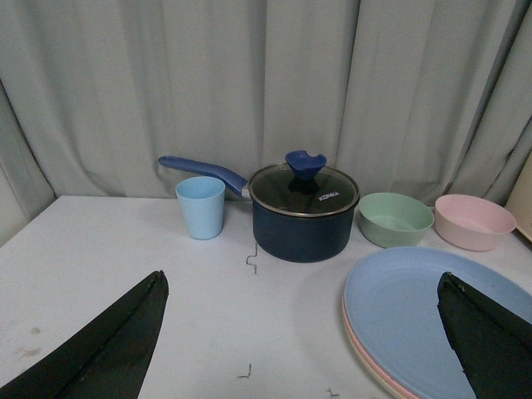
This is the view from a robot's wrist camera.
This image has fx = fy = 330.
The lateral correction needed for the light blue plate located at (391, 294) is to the right.
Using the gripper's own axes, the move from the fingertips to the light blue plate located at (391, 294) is 15.5cm to the right, 24.9cm down and 23.8cm forward.
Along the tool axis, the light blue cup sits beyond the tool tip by 36.0cm.
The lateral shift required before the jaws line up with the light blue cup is 11.0cm to the left.
